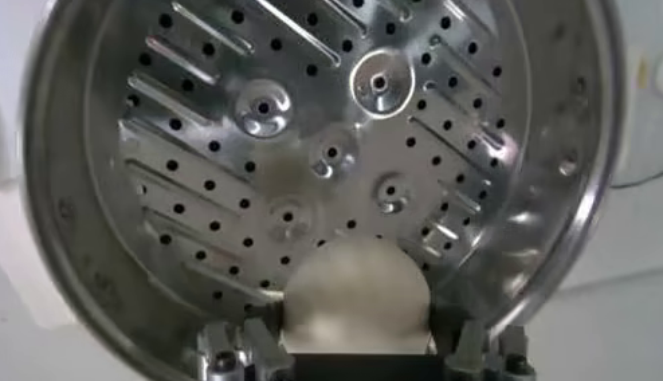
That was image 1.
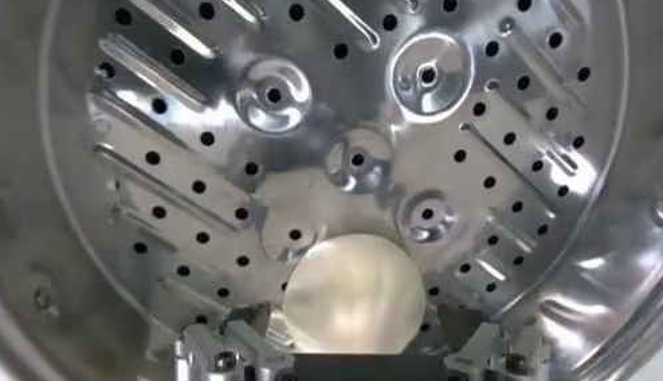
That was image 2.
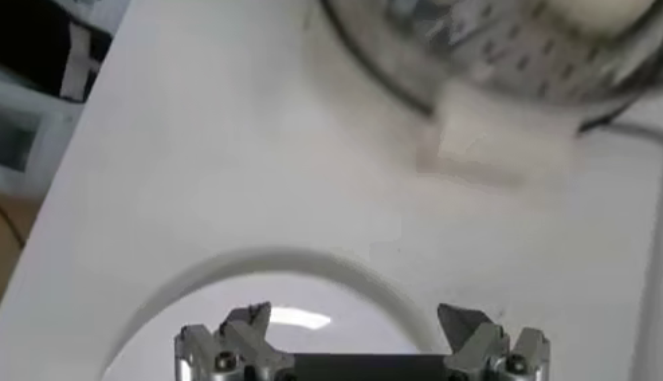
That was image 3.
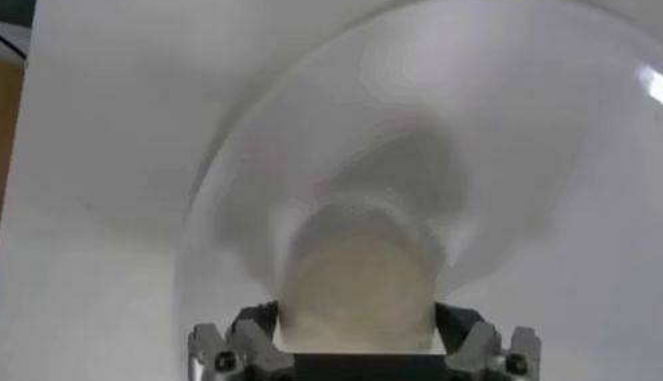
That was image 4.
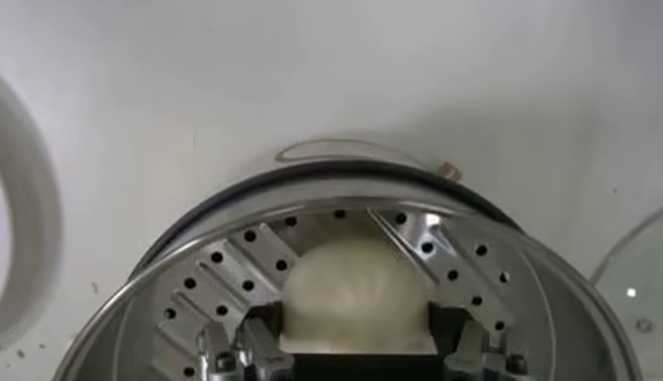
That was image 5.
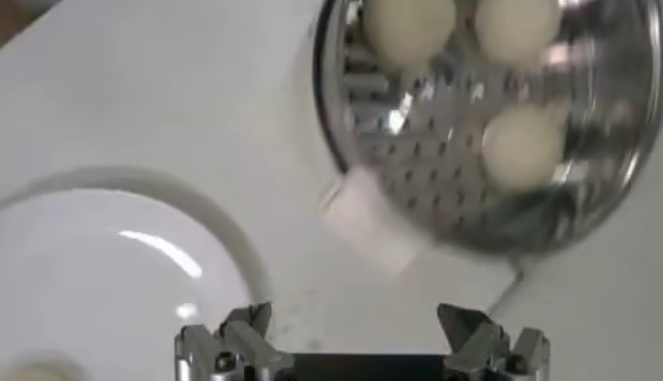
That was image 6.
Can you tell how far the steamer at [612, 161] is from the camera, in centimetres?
40.0 cm.

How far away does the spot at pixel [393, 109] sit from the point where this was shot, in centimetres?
38.6 cm.

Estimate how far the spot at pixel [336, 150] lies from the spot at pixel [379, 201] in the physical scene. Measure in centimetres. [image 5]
18.4 cm.

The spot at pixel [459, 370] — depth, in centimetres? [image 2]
14.8 cm.

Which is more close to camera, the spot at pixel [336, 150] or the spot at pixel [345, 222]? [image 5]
The spot at pixel [345, 222].

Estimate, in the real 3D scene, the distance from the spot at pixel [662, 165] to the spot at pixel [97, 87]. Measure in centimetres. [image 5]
51.5 cm.

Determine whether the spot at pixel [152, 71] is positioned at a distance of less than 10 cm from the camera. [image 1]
No.

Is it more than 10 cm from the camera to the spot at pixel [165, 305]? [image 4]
Yes.

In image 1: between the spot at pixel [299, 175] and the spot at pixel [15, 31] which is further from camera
The spot at pixel [15, 31].

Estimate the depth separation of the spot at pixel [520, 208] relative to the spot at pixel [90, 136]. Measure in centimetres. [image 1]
7.3 cm.

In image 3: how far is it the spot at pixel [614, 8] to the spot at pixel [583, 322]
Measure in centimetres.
29.3 cm.

